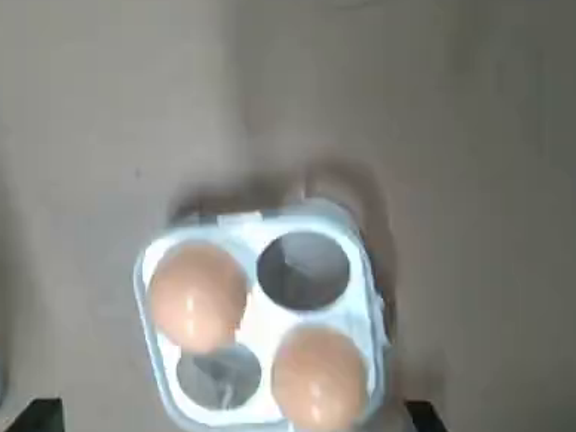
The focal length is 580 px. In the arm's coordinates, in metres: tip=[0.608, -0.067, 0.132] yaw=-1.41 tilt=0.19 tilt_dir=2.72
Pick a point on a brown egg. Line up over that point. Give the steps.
Brown egg: at (318, 377)
Where the gripper would land: (278, 265)
Gap right in the image ≈ 0.019 m
Gap up in the image ≈ -0.037 m
Image right, in the arm's axes = (cos(yaw), sin(yaw)) = (cos(-1.41), sin(-1.41)) = (0.160, -0.987)
Image up, in the arm's axes = (-sin(yaw), cos(yaw)) = (0.987, 0.160)
Move = gap right · image right + gap up · image up = 0.019 · (0.160, -0.987) + (-0.037) · (0.987, 0.160) = (-0.033, -0.025) m
New position = tip + move = (0.608, -0.067) + (-0.033, -0.025) = (0.575, -0.092) m
Length of the move = √((-0.033)² + (-0.025)²) = 0.041 m
Lined up before moving (within 0.02 m)? 0.041 ≥ 0.02, so no
